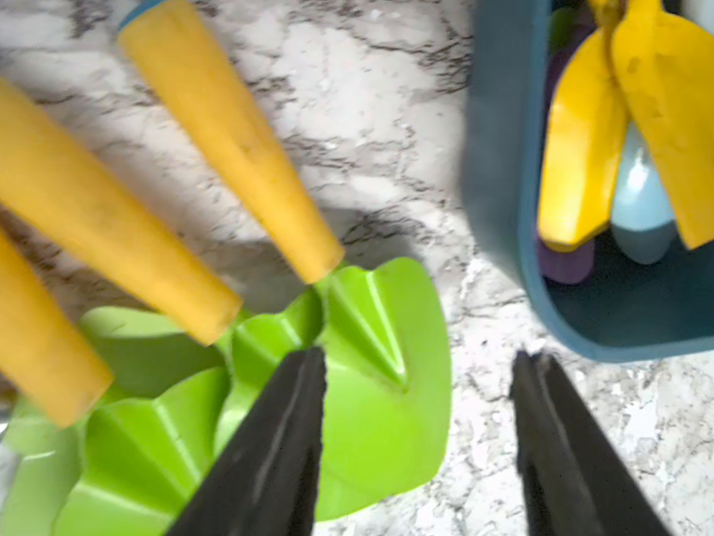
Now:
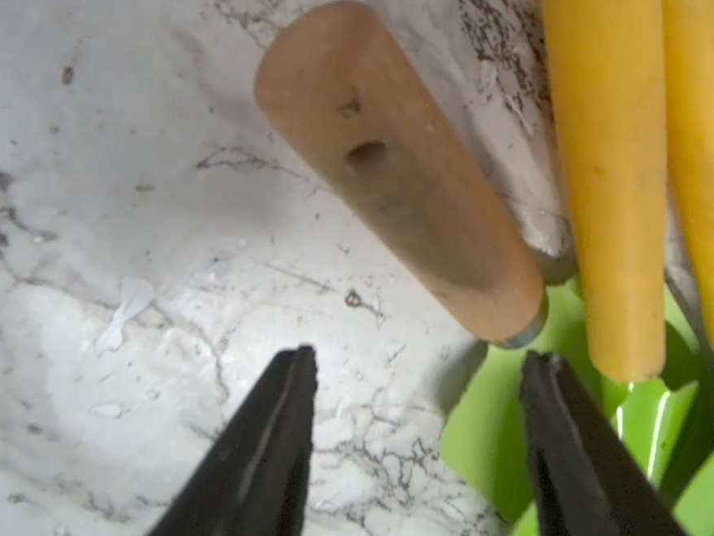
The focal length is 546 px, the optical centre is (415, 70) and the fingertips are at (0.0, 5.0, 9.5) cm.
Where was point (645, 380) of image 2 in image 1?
[95, 408]
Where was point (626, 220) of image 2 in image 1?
out of view
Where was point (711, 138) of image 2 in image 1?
[43, 215]
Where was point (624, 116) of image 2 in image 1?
out of view
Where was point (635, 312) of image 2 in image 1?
[39, 372]
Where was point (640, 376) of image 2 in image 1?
[81, 410]
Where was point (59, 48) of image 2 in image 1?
out of view
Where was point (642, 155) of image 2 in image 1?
out of view
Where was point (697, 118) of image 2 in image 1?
[19, 208]
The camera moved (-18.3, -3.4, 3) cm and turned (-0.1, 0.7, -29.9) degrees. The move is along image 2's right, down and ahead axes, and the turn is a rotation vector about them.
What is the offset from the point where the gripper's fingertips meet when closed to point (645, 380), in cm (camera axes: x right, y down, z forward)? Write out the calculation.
In image 1: (95, 408)
Lens distortion: small
Without the rotation = (95, 408) rotated by (0.1, -0.7, 29.9) degrees = (-41, 202)
Shift in x = -41 - 645 = -686 px
Pixels from centre = -41 - 415 = -456 px
Depth = (focal length * move right - pixels from centre * move ahead) / shift = (546 * (-18.3) - (-456) * 3) / (-686) = (-9991.8 - (-1368)) / (-686) = -8623.8 / (-686) = 12.6 cm
Right of the camera ~ 5.3 cm
Down from the camera ~ 6.7 cm
Offset = (right, down, depth) - fingertips = (5.3, 6.7, 12.6) - (0.0, 5.0, 9.5) = (5.3, 1.7, 3.1) cm
Between the fingers? no
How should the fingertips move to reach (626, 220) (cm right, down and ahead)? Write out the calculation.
In image 1: out of view, so can't triangulate
Estimated depth ~ 11.7 cm
Right of the camera ~ 4.5 cm
Down from the camera ~ 3.0 cm
Offset = (right, down, depth) - fingertips = (4.5, 3.0, 11.7) - (0.0, 5.0, 9.5) = (4.5, -2.0, 2.2) cm
Between the fingers? no
